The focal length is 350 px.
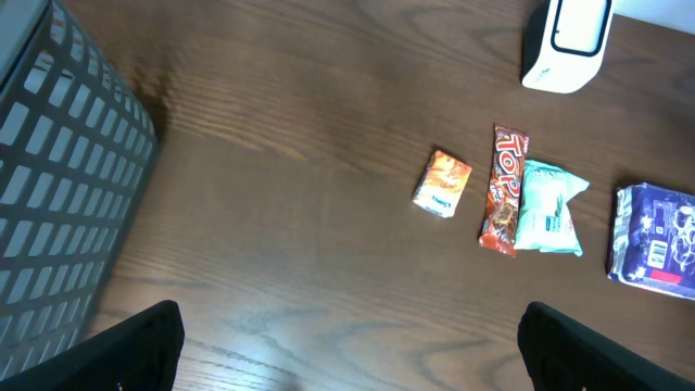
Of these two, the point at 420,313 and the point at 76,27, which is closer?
the point at 76,27

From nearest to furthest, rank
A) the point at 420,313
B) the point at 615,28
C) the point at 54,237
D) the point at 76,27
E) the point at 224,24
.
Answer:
the point at 76,27
the point at 54,237
the point at 420,313
the point at 224,24
the point at 615,28

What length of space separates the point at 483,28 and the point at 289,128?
333 mm

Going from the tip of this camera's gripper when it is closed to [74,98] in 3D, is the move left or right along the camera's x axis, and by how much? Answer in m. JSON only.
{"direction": "left", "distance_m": 0.203}

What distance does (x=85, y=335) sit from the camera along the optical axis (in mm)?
414

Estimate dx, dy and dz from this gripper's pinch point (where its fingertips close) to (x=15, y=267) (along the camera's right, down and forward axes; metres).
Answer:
(-0.239, 0.018, 0.156)

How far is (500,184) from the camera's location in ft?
1.567

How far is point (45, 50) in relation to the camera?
219 millimetres

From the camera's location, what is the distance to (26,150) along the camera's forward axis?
8.96 inches

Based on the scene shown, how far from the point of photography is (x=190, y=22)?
0.490 metres

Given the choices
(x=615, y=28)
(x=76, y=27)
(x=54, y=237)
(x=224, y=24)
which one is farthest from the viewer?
(x=615, y=28)

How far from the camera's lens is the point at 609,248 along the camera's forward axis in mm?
494

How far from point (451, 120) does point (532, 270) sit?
0.237 metres

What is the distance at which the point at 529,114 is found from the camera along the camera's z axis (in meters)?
0.517

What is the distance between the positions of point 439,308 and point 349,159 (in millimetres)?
231

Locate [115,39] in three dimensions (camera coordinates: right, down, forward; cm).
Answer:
(-31.9, -21.3, 47.5)

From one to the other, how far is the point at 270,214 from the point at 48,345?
0.254 m

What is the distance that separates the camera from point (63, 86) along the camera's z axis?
24.5 centimetres

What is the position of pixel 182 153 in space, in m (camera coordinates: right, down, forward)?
(-0.218, -0.055, 0.459)

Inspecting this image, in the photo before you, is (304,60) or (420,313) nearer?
(420,313)

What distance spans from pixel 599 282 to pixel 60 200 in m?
0.627

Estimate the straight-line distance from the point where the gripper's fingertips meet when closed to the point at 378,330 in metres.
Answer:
0.381

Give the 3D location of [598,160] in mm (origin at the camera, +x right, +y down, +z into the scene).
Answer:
(368, -53, 516)

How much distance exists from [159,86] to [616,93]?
669 mm

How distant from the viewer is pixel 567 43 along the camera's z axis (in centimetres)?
46.2

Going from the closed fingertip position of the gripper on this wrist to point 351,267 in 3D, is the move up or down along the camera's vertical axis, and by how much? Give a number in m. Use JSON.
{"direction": "down", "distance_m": 0.059}

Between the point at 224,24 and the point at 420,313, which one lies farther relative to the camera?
the point at 224,24
